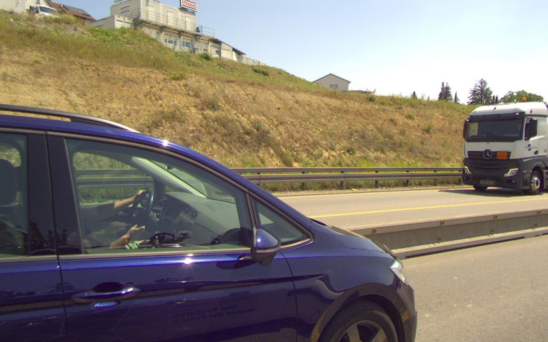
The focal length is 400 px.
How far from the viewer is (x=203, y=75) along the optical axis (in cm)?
2522

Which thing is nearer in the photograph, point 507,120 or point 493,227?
point 493,227

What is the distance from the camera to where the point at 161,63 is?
24.3 meters

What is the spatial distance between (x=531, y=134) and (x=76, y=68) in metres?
21.5

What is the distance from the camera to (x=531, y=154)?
16.7 meters

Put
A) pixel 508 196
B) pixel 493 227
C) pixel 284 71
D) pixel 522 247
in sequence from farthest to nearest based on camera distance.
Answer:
pixel 284 71
pixel 508 196
pixel 493 227
pixel 522 247

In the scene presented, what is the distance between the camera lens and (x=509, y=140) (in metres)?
16.7

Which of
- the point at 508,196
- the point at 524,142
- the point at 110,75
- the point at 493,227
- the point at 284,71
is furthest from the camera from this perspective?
the point at 284,71

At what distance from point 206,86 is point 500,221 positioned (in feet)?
62.9

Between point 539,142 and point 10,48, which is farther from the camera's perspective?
point 10,48

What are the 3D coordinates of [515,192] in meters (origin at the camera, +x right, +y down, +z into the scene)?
(9.22, 0.78, 15.89)

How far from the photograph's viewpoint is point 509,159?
1679 cm

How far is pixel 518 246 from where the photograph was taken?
663 centimetres

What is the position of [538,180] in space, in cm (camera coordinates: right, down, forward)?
(1092, 37, 1727)

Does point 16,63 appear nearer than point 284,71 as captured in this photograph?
Yes

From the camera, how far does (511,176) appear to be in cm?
1808

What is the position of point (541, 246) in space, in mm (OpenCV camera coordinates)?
(4337, 1182, 6818)

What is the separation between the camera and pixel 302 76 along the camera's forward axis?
59.7 m

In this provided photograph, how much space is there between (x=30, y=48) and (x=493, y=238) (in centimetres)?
2226

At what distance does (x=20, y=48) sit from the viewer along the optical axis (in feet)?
64.8

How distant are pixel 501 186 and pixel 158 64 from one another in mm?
19558

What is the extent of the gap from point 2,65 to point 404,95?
29.8 m

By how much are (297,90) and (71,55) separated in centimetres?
1472
